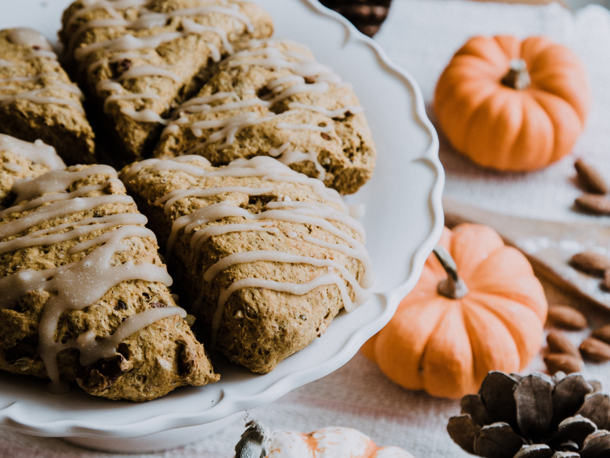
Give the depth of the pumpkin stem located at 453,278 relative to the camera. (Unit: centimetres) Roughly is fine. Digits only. 43
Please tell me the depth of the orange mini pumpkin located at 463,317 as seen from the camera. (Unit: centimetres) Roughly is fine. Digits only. 43
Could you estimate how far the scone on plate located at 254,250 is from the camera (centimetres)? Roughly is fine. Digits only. 34
